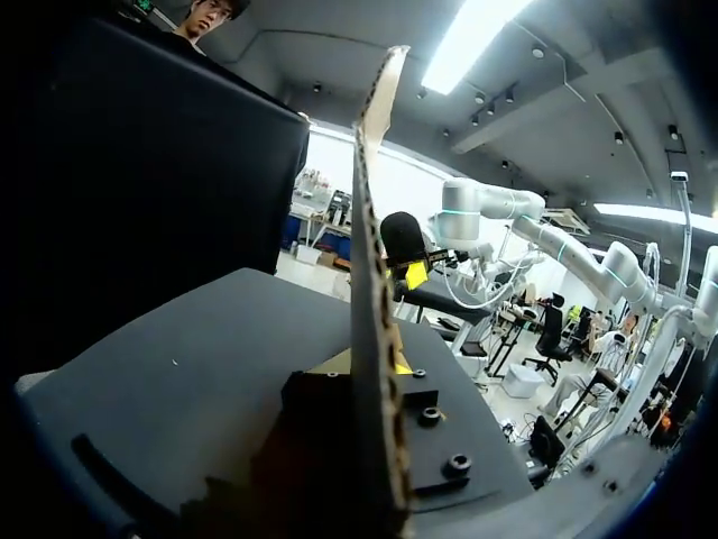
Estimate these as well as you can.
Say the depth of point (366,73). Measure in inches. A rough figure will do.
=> Along the camera's viewing axis, point (366,73) is 115 in out.
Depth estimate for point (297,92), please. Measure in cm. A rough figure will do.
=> Along the camera's viewing axis, point (297,92) is 391 cm out.
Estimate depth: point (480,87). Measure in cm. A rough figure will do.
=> Point (480,87) is at a depth of 222 cm.
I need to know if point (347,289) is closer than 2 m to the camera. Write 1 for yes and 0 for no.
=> 0
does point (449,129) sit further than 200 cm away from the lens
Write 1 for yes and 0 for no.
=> 1
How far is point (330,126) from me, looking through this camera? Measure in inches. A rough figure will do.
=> From the lens, point (330,126) is about 165 in away.
